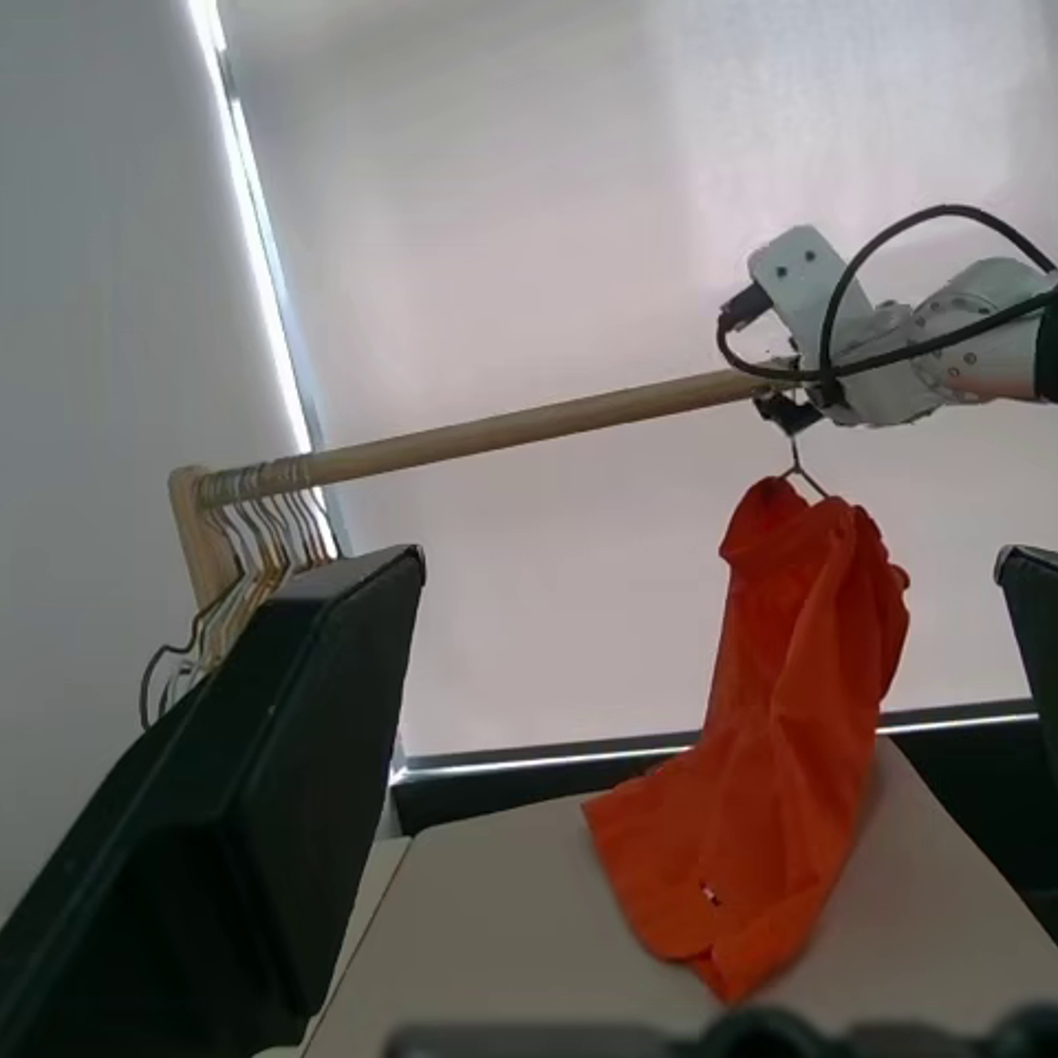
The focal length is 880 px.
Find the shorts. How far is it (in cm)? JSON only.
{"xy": [774, 750], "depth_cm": 53.4}
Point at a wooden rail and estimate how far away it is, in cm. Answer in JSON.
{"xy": [516, 422], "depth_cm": 70.4}
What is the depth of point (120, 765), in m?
0.066
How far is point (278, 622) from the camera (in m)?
0.077
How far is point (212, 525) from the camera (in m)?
0.702
